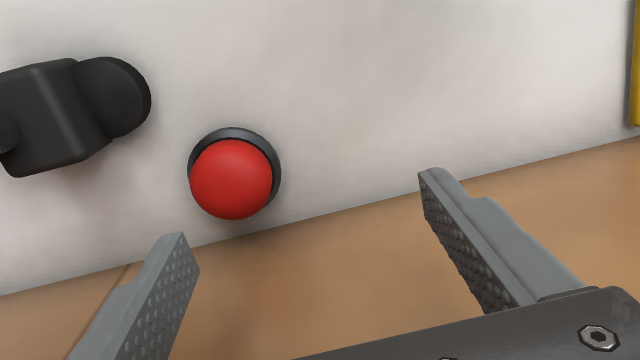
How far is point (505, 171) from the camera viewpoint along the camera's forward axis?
0.282 meters

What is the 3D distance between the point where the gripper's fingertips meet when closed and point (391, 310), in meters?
0.070

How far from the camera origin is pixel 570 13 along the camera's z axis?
0.809ft

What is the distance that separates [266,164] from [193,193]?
0.050 metres

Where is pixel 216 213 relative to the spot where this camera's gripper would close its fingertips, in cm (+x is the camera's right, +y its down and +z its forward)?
(-6.1, 0.5, 10.1)

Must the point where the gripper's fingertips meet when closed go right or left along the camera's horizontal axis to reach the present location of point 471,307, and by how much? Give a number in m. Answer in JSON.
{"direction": "right", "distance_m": 0.074}

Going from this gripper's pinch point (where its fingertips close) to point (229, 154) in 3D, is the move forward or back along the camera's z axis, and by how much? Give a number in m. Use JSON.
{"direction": "forward", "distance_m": 0.089}

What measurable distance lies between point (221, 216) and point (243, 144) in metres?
0.049

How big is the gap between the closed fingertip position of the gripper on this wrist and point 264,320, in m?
0.080

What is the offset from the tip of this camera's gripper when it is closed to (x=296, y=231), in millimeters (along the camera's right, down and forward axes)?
(-11, 20, 127)

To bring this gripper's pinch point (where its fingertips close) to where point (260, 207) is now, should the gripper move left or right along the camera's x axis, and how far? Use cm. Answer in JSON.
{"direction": "left", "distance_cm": 3.3}

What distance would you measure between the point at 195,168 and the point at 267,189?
0.152 feet

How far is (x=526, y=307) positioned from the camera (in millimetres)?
61

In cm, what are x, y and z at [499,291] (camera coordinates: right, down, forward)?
(4.0, 2.5, 8.8)

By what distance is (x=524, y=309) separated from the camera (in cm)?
6.1

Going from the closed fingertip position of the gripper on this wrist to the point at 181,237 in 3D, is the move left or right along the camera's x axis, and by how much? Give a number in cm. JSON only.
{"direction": "left", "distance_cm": 4.6}

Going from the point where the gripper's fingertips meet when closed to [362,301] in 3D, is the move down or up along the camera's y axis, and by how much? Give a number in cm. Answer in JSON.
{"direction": "down", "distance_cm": 4.5}

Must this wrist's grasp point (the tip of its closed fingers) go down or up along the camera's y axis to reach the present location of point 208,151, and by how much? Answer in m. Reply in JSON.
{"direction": "up", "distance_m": 0.034}

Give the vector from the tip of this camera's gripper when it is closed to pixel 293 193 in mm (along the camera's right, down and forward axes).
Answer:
(-13, -7, 132)

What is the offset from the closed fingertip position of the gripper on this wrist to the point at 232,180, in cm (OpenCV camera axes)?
(-4.8, -1.6, 8.9)
